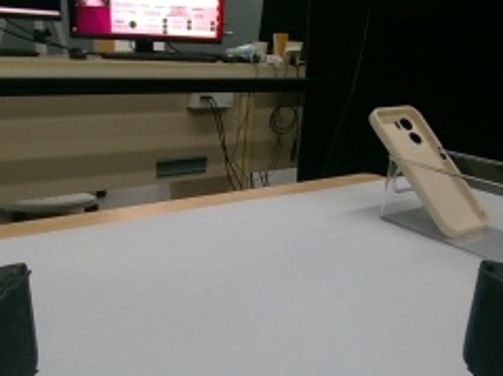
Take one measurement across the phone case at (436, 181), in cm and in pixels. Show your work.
Actual span ≈ 17.0 cm
Opposite edges: (389, 108), (470, 233)
Apparent span = √((470 - 389)² + (233 - 108)²) = 149 px
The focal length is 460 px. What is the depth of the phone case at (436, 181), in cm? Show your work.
Distance = focal length × actual span / apparent span = 460 × 17.0 / 149 = 52.5 cm
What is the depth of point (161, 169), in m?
1.67
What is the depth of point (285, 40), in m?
2.06
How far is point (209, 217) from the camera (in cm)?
51.0
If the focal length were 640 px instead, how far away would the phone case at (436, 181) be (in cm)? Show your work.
Distance = focal length × actual span / apparent span = 640 × 17.0 / 149 = 73.0 cm
